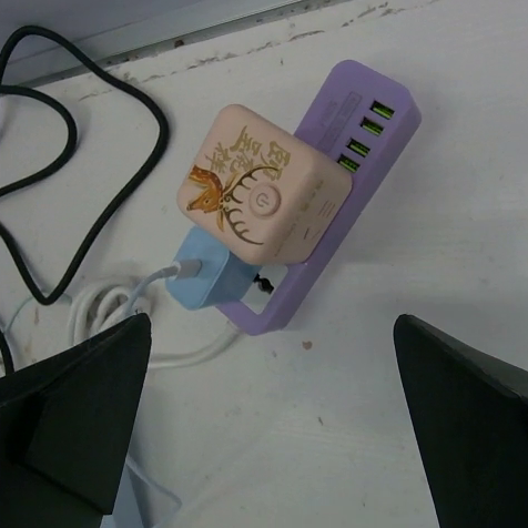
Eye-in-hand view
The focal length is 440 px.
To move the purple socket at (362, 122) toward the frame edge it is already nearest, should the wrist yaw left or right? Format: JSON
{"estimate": "left"}

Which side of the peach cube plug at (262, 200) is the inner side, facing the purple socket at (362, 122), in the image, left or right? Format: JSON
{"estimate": "right"}

